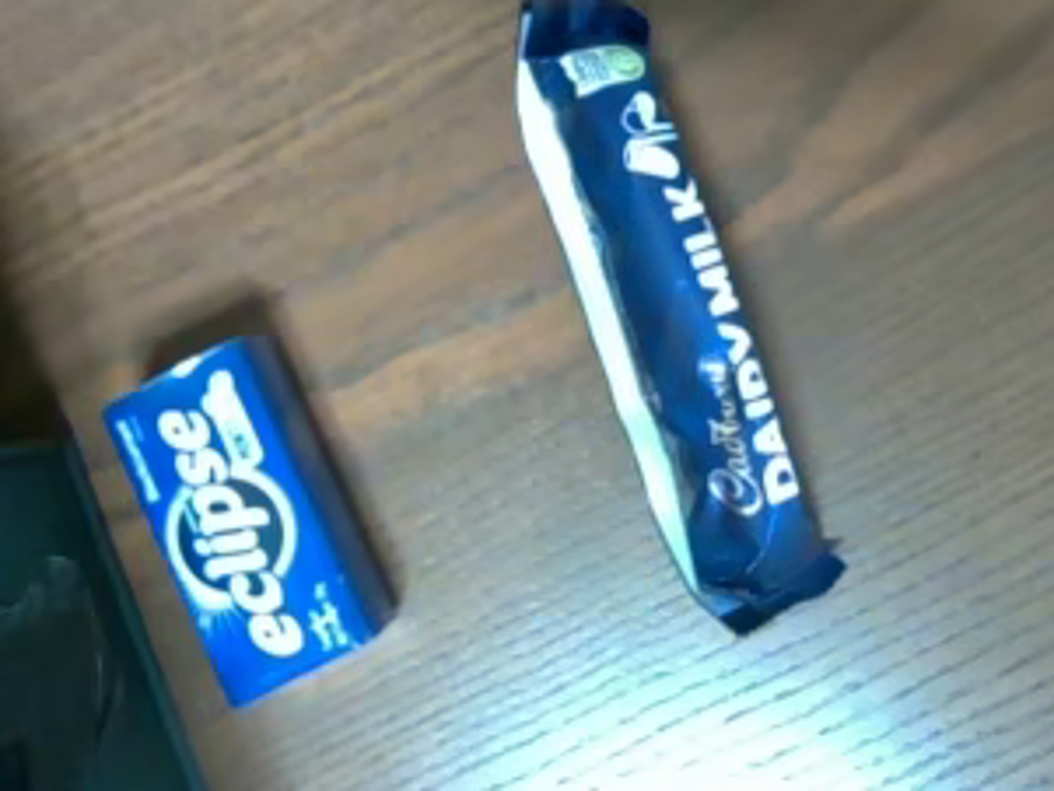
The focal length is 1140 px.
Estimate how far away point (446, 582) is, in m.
0.277
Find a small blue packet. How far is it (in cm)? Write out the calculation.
Pixel: (632, 222)
Edge pixels: (554, 0), (774, 613)
Size in pixels = √((774 - 554)² + (613 - 0)²) = 651 px
Real size ≈ 14.5 cm
Distance = focal length × real size / size in pixels = 1140 × 14.5 / 651 = 25.4 cm
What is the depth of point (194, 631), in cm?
28.4
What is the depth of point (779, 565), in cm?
24.7
